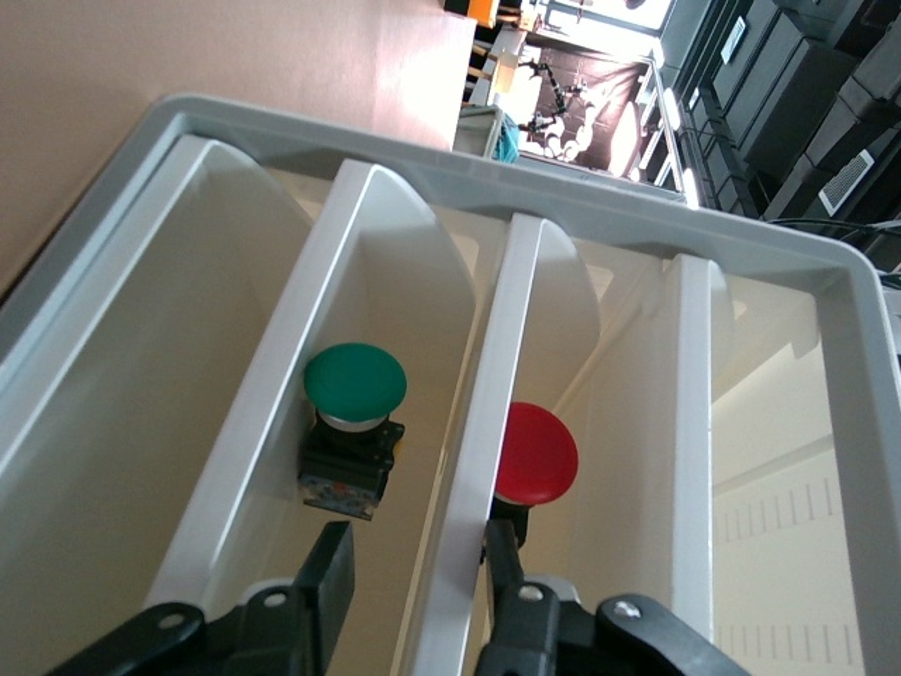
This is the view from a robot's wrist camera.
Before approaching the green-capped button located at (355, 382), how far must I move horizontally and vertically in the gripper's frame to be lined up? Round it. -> left by 3 centimetres, up by 4 centimetres
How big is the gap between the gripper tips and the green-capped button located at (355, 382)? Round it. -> 7 centimetres
